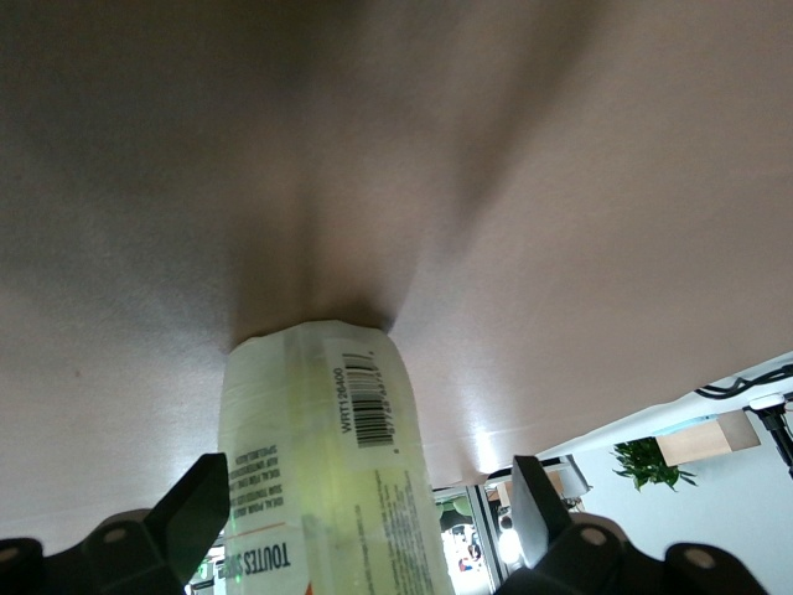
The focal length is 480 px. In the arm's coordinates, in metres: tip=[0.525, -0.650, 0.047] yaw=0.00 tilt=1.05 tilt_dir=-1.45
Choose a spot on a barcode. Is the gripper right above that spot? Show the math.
Barcode: at (368, 399)
Going straight down, the gripper lands at: (342, 336)
Gap right in the image: about 0.005 m
Gap up in the image: about 0.021 m (measured in the arm's xy plane; from this camera angle, the point appears below the landing spot)
Image right, in the arm's axes = (cos(yaw), sin(yaw)) = (cos(0.00), sin(0.00)) = (1.000, 0.000)
Image up, in the arm's axes = (-sin(yaw), cos(yaw)) = (0.000, 1.000)
Move = gap right * image right + gap up * image up = 0.005 * (1.000, 0.000) + 0.021 * (0.000, 1.000) = (0.005, 0.021) m
New position = tip + move = (0.525, -0.650) + (0.005, 0.021) = (0.530, -0.629) m
Length of the move = sqrt(0.005^2 + 0.021^2) = 0.022 m
Lined up (within 0.02 m)? 0.022 >= 0.02, so no
